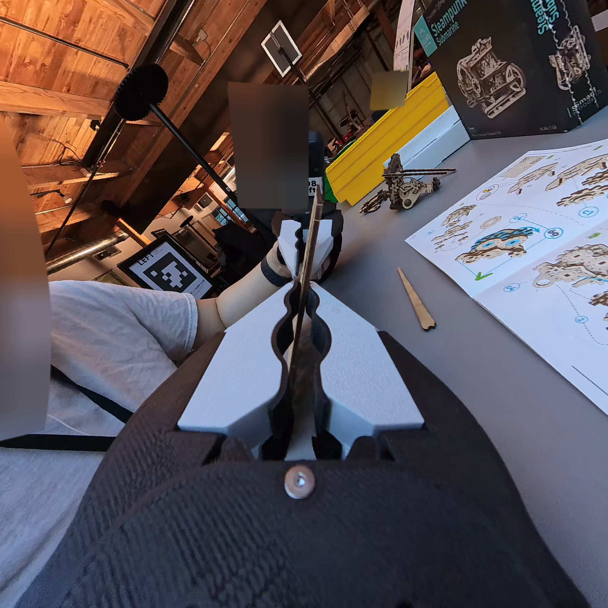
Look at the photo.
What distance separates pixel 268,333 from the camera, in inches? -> 3.7 inches
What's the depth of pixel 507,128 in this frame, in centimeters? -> 30.4 centimeters
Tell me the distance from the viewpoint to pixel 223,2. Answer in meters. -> 3.753 meters
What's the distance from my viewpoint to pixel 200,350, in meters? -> 0.088 meters
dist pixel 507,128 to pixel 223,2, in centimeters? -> 563.8 centimeters
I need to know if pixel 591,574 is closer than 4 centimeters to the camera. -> no
